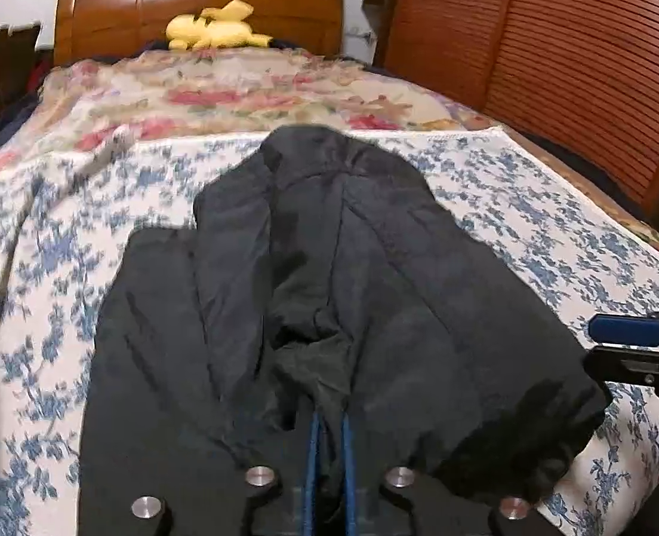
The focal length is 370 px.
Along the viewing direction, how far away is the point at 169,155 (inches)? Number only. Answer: 20.0
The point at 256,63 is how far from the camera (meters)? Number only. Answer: 1.216
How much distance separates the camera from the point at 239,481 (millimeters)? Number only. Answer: 69
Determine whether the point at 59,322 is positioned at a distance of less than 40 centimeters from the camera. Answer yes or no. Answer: yes
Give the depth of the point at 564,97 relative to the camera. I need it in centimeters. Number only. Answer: 76.6
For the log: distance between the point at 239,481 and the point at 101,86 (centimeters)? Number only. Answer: 132.4
